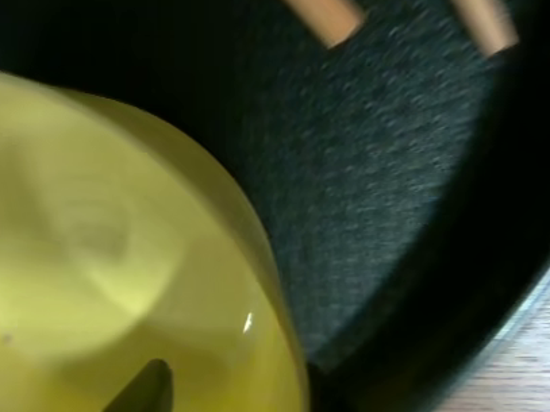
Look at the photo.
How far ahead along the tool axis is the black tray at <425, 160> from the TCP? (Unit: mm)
24 millimeters
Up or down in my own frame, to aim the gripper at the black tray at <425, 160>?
Up
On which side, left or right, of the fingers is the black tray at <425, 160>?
Right
